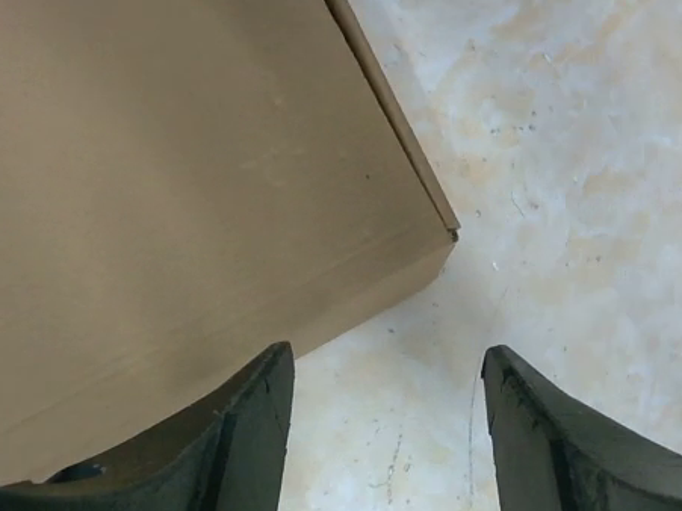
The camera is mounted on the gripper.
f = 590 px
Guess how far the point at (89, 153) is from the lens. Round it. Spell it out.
Twenty-one centimetres.

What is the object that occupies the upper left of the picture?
It appears to be a brown cardboard box.

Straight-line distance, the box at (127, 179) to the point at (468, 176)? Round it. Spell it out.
Sixteen centimetres.

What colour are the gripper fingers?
The gripper fingers are dark grey to black.

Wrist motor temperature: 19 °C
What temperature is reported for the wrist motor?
The reported wrist motor temperature is 19 °C.

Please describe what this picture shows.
The picture shows a brown, box-like object resting on a pale, mottled and scuffed surface, with two dark gripper fingers reaching in from the bottom of the frame.

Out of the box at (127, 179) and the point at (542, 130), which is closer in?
The box at (127, 179).

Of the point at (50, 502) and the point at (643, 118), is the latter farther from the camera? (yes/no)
Yes.

